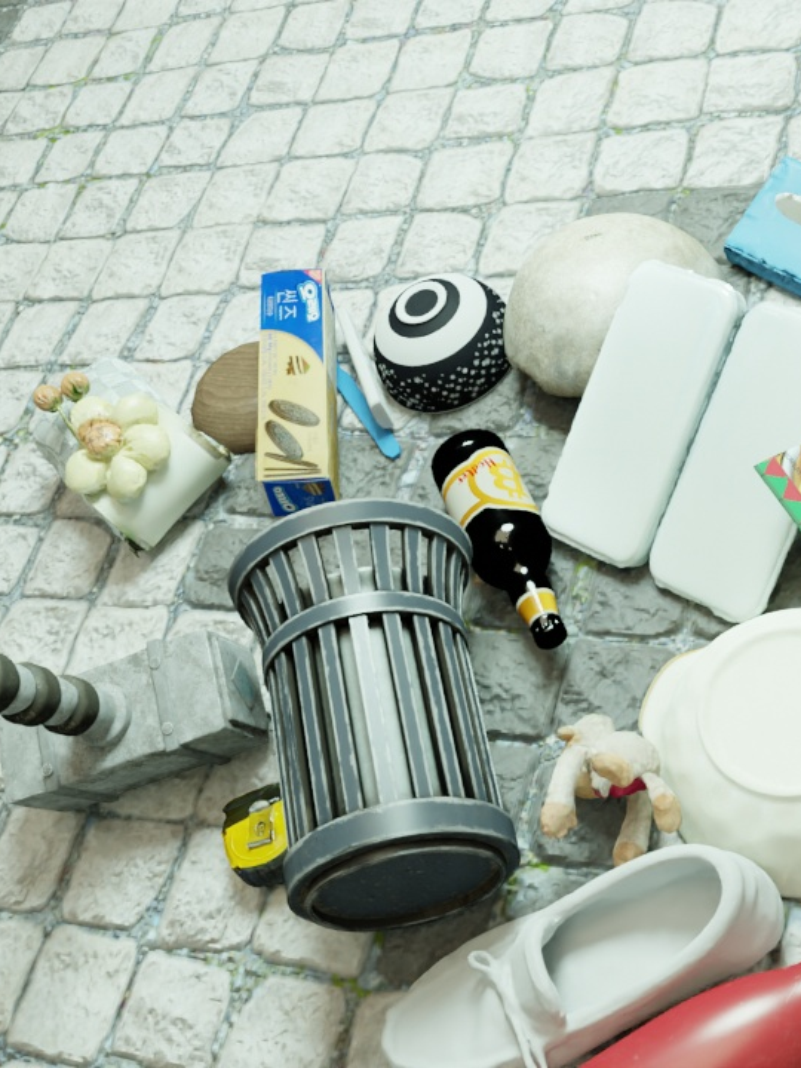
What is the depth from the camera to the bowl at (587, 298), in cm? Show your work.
Opposite edges: (511, 362), (673, 224)
Actual size parallel to the image plane ≈ 16.0 cm
Size in pixels = √((673 - 511)² + (362 - 224)²) = 213 px
Focal length ≈ 1360 px
Depth = focal length · actual size / size in pixels = 1360 · 16.0 / 213 = 102.2 cm
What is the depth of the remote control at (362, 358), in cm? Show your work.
Opposite edges: (333, 300), (391, 430)
Actual size parallel to the image plane ≈ 11.7 cm
Size in pixels = √((391 - 333)² + (430 - 300)²) = 142 px
Depth = focal length · actual size / size in pixels = 1360 · 11.7 / 142 = 112.1 cm
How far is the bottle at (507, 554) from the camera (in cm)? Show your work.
Opposite edges: (458, 433), (556, 649)
Actual size parallel to the image plane ≈ 16.6 cm
Size in pixels = √((556 - 458)² + (649 - 433)²) = 237 px
Depth = focal length · actual size / size in pixels = 1360 · 16.6 / 237 = 95.3 cm
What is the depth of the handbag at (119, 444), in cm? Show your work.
Opposite edges: (36, 387), (179, 520)
Actual size parallel to the image plane ≈ 15.9 cm
Size in pixels = √((179 - 36)² + (520 - 387)²) = 195 px
Depth = focal length · actual size / size in pixels = 1360 · 15.9 / 195 = 110.9 cm
